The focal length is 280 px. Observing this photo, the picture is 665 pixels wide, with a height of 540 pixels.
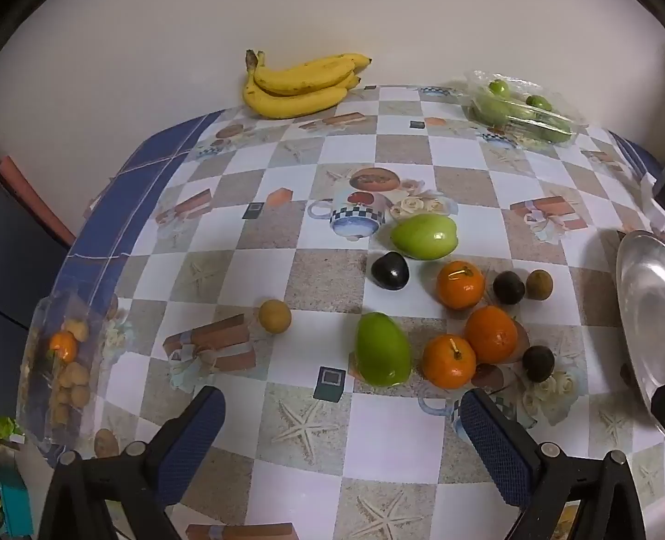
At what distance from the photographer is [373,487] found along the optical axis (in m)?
0.14

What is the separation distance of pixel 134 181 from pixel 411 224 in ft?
1.67

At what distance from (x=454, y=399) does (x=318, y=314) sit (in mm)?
121

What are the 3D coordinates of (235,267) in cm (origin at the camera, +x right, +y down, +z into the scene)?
(-9.2, -0.3, 26.0)

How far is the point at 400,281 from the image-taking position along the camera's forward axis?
20.8cm

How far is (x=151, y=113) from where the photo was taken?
1.634ft

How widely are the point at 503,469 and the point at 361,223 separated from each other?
22.8 centimetres

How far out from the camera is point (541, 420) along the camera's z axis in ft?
0.47

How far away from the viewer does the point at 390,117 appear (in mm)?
358

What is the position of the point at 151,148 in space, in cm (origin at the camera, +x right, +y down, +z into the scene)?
(-39.7, -28.1, 49.5)

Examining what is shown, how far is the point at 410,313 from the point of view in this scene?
207 millimetres

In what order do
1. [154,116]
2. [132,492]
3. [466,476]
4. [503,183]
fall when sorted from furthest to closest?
[154,116] > [503,183] > [466,476] > [132,492]

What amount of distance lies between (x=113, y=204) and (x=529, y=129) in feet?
2.28

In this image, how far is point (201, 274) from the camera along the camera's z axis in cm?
26.5

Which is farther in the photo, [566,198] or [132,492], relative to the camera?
[566,198]

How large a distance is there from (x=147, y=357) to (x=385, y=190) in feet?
0.95

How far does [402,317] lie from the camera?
20.7cm

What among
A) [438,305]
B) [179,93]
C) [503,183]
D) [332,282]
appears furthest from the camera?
[179,93]

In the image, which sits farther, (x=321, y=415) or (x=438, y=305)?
(x=438, y=305)

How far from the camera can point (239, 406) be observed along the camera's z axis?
0.621 ft

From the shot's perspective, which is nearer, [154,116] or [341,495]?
[341,495]

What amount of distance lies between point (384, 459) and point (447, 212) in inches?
8.61

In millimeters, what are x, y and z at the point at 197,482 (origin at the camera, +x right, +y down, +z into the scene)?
(-110, 163, 158)
